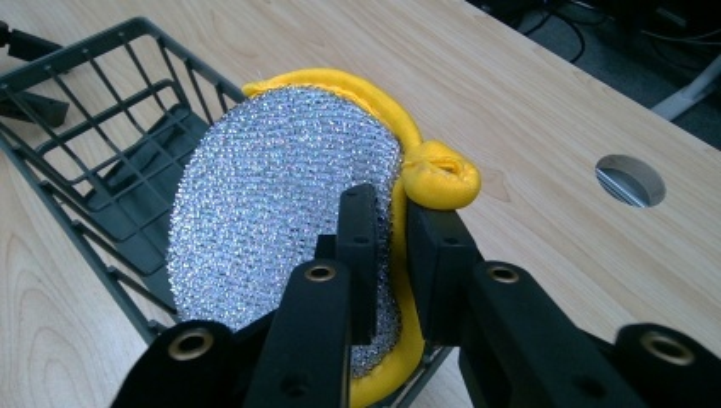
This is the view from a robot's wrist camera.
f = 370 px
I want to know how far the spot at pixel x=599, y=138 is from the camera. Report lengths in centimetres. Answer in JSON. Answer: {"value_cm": 30.1}
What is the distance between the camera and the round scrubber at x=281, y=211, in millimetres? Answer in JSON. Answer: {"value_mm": 102}
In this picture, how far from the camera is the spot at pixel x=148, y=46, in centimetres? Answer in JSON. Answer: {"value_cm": 35.8}
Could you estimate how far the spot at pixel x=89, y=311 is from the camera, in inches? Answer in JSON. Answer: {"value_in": 8.6}
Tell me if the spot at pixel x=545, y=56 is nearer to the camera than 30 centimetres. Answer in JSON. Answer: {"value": false}
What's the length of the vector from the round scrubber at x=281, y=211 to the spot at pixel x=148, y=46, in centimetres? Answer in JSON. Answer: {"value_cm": 35.1}
